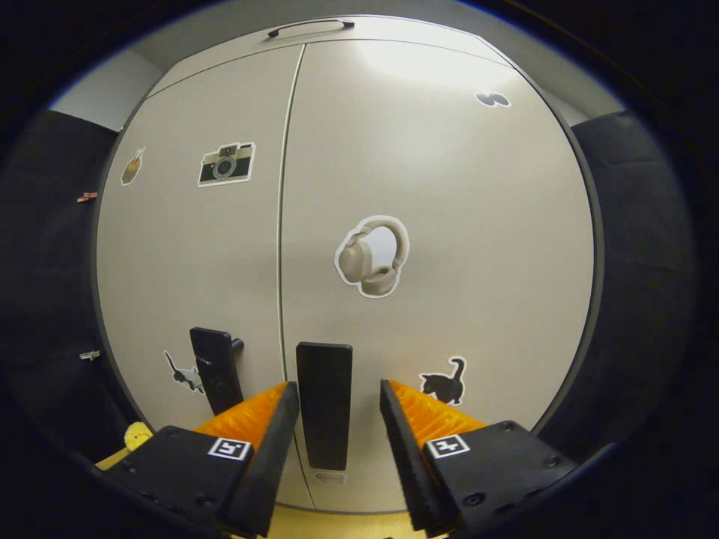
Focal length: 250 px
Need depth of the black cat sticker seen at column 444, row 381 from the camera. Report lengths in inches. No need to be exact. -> 6
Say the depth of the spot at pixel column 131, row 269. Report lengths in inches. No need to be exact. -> 6
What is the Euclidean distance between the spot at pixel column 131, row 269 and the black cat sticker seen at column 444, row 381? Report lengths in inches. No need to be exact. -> 12
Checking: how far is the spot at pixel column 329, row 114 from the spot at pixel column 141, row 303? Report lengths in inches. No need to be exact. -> 10
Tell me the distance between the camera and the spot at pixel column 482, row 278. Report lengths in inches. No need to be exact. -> 6
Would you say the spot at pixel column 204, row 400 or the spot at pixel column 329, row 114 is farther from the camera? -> spot at pixel column 204, row 400
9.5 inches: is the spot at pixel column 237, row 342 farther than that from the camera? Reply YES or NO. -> NO
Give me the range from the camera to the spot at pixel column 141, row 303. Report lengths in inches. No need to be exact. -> 6
